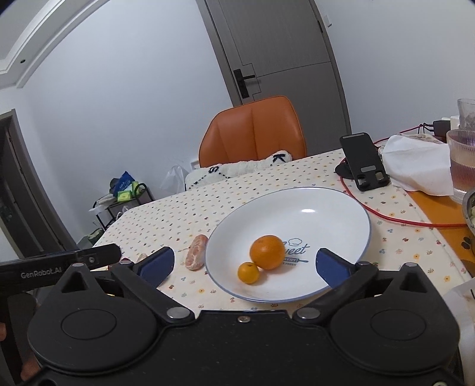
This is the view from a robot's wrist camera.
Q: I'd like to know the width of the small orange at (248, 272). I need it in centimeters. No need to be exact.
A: ~3 cm
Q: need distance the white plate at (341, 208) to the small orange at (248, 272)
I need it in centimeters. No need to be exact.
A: ~15 cm
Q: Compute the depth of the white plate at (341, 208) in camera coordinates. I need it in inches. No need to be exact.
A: ~11 in
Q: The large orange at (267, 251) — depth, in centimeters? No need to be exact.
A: ~23 cm
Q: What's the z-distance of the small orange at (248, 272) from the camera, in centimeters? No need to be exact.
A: ~24 cm
